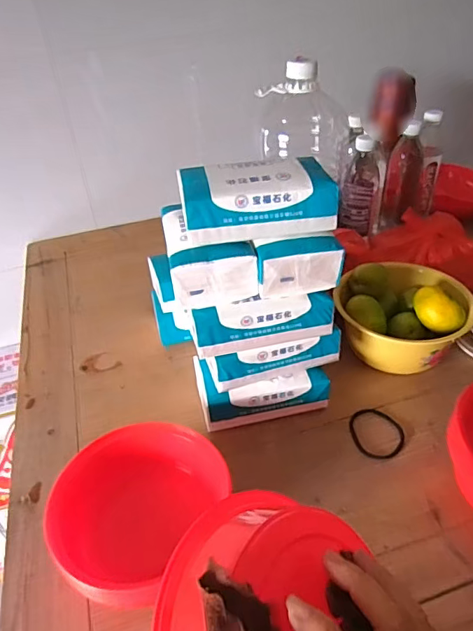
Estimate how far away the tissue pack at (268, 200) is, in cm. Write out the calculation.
Opposite edges: (181, 207), (338, 192)
Real size: about 17.0 cm
Size in pixels = sqrt((338 - 181)^2 + (207 - 192)^2) = 158 px
Focal length: about 470 px
Depth = focal length * real size / size in pixels = 470 * 17.0 / 158 = 50.6 cm
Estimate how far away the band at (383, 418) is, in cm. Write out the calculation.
Opposite edges: (350, 434), (405, 434)
Real size: about 6.8 cm
Size in pixels = 405 - 350 = 55 px
Depth = focal length * real size / size in pixels = 470 * 6.8 / 55 = 58.1 cm
